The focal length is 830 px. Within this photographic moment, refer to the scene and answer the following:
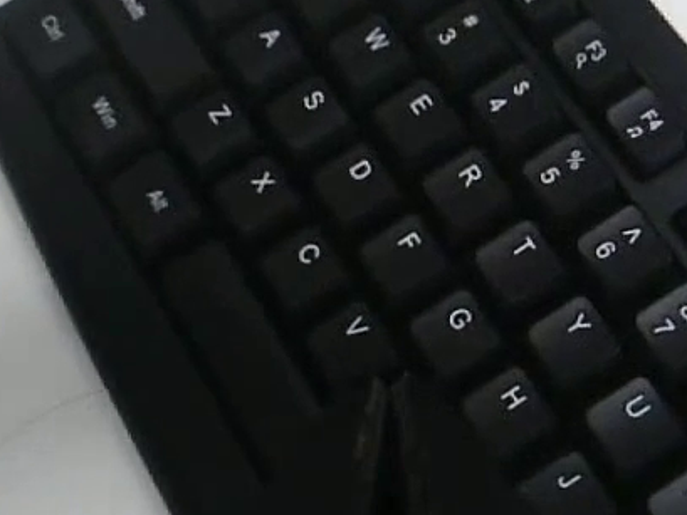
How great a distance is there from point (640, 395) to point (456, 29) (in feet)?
0.282

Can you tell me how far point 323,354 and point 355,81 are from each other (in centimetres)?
6.0

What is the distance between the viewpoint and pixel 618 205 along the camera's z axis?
170mm

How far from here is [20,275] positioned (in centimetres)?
20.1

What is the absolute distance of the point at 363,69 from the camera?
18.1cm

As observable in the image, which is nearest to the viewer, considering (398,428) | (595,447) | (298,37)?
(398,428)

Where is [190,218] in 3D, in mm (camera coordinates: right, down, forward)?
(-33, -8, 180)

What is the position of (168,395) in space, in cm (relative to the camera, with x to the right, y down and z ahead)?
(-3.7, 2.9, 17.7)

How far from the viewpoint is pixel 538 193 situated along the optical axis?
17.1 centimetres

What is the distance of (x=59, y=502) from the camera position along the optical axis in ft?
0.628

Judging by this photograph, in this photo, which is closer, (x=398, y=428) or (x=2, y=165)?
(x=398, y=428)

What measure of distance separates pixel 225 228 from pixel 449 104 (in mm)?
55

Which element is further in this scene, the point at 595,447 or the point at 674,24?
the point at 674,24

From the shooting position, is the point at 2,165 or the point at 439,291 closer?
the point at 439,291

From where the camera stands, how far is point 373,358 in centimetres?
16.9

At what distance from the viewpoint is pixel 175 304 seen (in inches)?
7.02

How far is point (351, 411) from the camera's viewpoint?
0.336ft

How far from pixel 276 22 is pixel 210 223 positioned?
0.048m

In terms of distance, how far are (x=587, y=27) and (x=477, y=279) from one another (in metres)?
0.059

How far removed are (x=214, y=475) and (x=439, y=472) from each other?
96 mm

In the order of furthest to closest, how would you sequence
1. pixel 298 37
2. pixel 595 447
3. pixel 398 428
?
pixel 298 37 → pixel 595 447 → pixel 398 428

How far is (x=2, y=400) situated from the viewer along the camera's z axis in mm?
197

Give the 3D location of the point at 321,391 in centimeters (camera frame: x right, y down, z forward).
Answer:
(-0.4, 2.7, 17.0)
